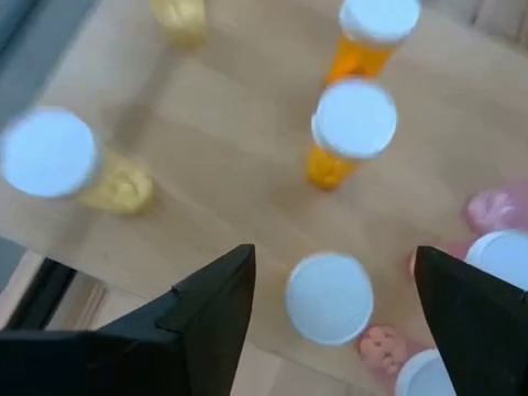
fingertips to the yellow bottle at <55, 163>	left: 8.4 cm; up: 3.1 cm; forward: 0.3 cm
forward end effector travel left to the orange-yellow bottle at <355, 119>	1.7 cm
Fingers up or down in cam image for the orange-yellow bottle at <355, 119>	up
